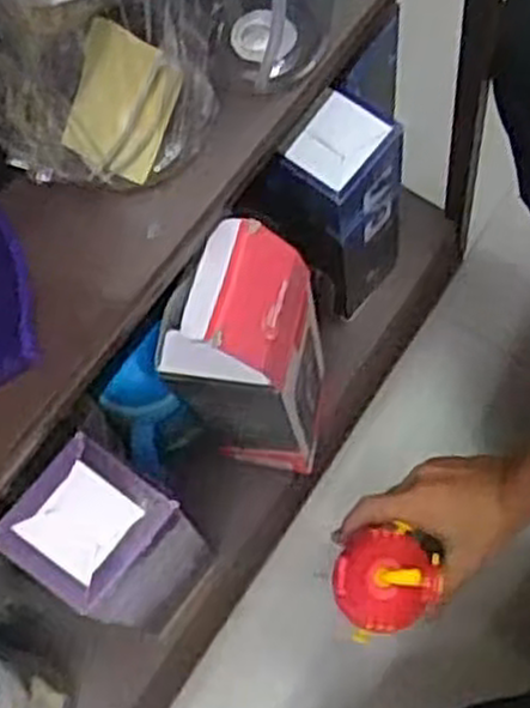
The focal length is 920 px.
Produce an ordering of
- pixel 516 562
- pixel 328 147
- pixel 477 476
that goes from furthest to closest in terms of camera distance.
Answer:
pixel 516 562 > pixel 477 476 > pixel 328 147

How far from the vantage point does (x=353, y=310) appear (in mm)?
787

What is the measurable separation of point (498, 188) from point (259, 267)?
1.587ft

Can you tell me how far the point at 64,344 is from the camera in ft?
1.488

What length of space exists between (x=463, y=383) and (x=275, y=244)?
0.514 m

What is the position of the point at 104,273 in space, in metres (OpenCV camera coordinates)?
(-0.077, -0.040, 0.459)

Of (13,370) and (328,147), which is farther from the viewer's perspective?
(328,147)

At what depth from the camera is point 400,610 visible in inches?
26.39

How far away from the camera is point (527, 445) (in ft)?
3.151

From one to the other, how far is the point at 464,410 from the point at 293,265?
0.504 meters

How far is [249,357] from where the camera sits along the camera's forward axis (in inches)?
18.81

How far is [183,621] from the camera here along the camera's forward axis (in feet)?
2.413

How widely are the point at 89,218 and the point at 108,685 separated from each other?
401 millimetres

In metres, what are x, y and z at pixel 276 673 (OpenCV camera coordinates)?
(0.014, 0.274, 0.858)

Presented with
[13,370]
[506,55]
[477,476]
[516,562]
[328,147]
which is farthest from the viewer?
[516,562]

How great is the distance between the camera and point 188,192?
0.461 meters

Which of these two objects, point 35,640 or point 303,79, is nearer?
point 303,79

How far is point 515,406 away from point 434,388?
0.088 metres

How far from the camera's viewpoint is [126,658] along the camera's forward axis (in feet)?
2.386

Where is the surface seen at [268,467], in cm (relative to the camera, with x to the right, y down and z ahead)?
(0.5, 8.7, 74.9)

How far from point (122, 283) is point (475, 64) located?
0.352m

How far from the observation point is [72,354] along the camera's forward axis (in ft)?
1.488

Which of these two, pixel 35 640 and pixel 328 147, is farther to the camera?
pixel 35 640
